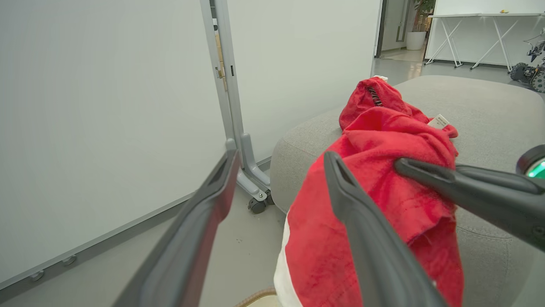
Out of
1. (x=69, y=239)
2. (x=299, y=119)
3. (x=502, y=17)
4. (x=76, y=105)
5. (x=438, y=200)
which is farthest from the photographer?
(x=502, y=17)

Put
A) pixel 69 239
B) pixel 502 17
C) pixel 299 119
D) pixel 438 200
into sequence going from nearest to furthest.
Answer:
pixel 438 200 < pixel 69 239 < pixel 299 119 < pixel 502 17

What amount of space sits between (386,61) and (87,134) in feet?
13.92

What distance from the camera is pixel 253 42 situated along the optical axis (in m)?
0.80

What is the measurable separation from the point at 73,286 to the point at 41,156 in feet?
1.34

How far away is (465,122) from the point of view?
551 mm

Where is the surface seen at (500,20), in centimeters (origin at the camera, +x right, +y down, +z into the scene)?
(289.5, -170.0, 247.0)

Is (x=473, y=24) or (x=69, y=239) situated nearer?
(x=69, y=239)

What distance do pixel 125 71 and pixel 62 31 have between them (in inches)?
6.07

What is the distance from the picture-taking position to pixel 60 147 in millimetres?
559

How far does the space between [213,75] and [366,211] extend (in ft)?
2.56

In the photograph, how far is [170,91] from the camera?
2.261 ft

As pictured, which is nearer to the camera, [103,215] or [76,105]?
[76,105]

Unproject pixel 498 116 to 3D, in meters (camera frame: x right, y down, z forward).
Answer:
(0.669, -0.111, 0.586)

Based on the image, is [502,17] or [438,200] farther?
[502,17]

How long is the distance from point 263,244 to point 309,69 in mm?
800

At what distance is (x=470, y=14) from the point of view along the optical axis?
2654mm

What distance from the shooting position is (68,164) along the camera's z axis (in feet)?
1.91

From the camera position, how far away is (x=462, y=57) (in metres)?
2.94

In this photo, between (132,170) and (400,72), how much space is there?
3388 mm

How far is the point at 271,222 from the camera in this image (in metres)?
0.80

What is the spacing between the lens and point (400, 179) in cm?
13.9

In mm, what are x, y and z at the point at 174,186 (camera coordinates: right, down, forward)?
(-375, 126, 805)
